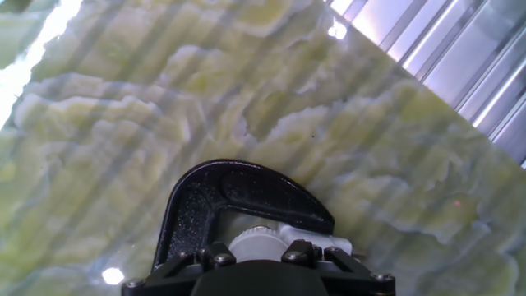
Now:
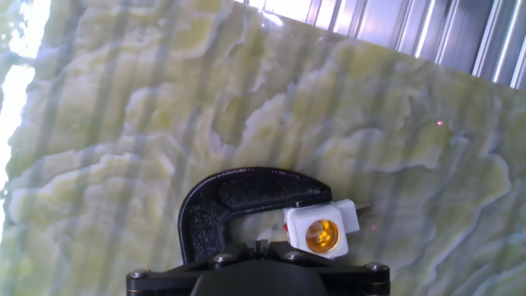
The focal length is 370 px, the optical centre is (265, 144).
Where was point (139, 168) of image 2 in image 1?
[156, 123]
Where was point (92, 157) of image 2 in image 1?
[116, 93]
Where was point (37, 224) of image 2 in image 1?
[36, 134]
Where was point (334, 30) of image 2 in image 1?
[404, 66]
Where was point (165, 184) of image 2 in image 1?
[175, 149]
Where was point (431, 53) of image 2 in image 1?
[488, 128]
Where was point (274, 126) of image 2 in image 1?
[304, 135]
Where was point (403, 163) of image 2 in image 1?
[417, 226]
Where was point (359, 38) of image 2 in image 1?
[425, 84]
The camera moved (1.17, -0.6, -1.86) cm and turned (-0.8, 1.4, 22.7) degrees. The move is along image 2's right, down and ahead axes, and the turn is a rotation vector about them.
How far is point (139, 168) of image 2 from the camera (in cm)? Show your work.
Same point in image 1: (156, 123)
Lens distortion: small
Corrected for the turn = (156, 123) rotated by (0.8, -1.4, -22.7) degrees = (146, 164)
Disparity in x = 146 - 139 = 7 px, too small to triangulate
Depth ~ 33.0 cm
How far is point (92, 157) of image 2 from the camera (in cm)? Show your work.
Same point in image 1: (116, 93)
Lens distortion: small
Corrected for the turn = (116, 93) rotated by (0.8, -1.4, -22.7) degrees = (96, 151)
Disparity in y = 151 - 157 = -6 px, too small to triangulate
Depth ~ 32.7 cm
